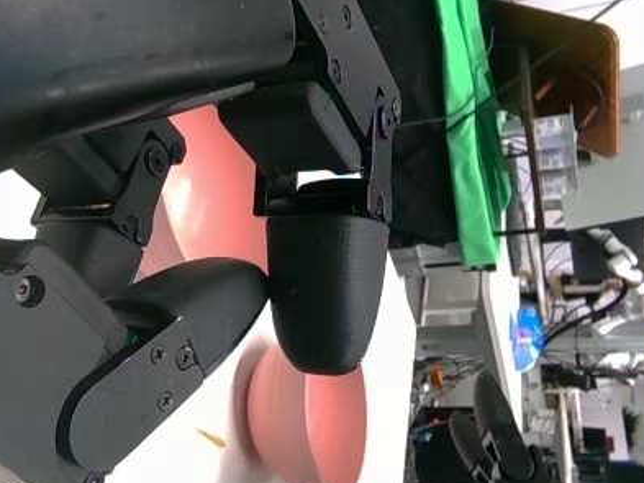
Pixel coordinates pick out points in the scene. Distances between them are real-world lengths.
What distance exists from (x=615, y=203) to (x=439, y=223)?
66.0cm

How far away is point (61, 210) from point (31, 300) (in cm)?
3.9

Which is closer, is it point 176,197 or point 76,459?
point 76,459

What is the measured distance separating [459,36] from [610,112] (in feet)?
1.062

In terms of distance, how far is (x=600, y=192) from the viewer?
1637mm

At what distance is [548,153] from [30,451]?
1.128 m

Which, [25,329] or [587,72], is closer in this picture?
[25,329]

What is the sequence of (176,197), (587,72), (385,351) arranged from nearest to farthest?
(176,197)
(385,351)
(587,72)

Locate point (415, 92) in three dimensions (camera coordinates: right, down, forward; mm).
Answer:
(151, -242, 1052)

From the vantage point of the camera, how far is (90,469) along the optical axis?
88 mm

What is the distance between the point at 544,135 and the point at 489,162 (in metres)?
0.164

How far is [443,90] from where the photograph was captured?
1.045m

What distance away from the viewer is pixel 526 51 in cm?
123.6

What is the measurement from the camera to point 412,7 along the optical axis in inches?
38.90

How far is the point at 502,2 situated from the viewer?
1.268m

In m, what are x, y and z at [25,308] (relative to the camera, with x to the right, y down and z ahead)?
(-0.036, 0.008, 0.078)

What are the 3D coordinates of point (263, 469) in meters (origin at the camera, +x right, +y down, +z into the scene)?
(-0.042, 0.160, 0.458)

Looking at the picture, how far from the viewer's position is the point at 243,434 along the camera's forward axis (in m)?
0.438

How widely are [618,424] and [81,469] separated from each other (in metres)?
5.187

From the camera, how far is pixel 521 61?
48.17 inches

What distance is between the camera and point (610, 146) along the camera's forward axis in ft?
3.874

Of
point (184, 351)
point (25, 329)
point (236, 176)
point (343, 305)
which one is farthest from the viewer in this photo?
point (236, 176)

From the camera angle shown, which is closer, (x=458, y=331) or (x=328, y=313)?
(x=328, y=313)
